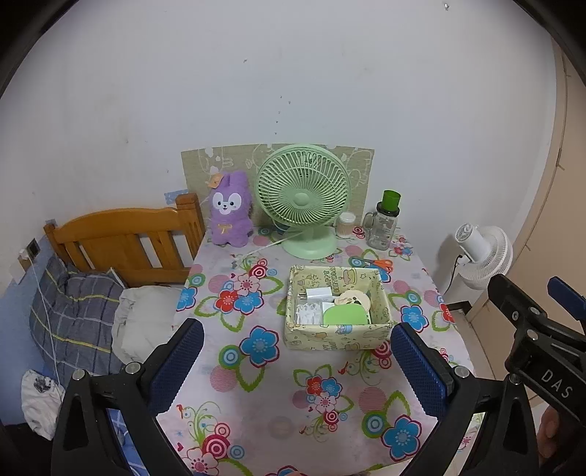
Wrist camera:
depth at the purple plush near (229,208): 62 centimeters.
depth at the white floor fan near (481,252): 67 centimeters.
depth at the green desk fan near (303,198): 48 centimeters.
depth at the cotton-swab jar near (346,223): 69 centimeters.
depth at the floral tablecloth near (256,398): 35 centimeters.
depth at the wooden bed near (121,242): 72 centimeters.
